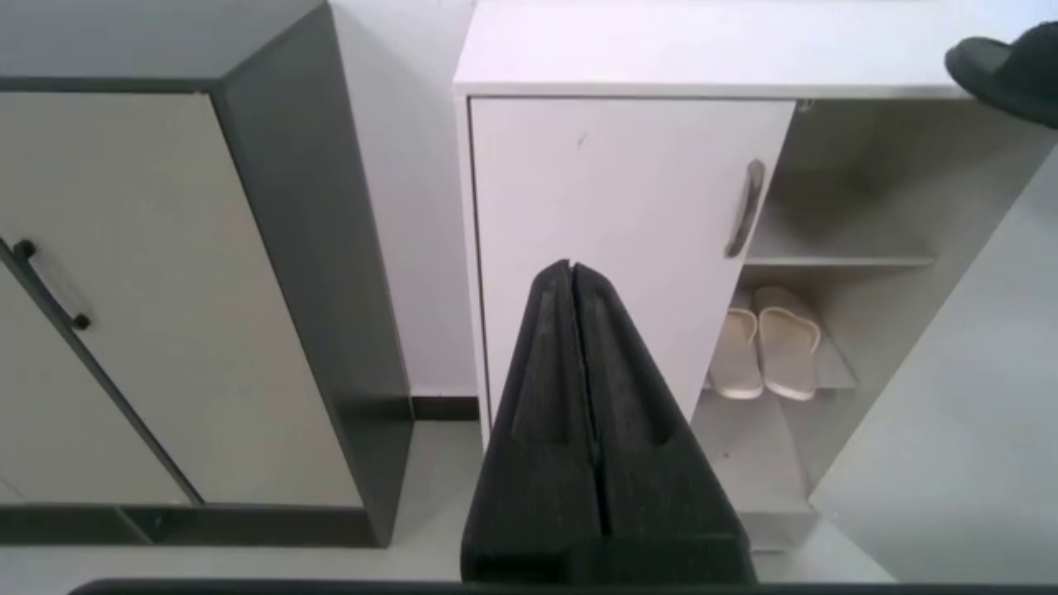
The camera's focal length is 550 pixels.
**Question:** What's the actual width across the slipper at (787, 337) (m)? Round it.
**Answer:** Around 0.08 m.

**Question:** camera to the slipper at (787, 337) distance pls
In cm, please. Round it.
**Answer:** Around 75 cm.

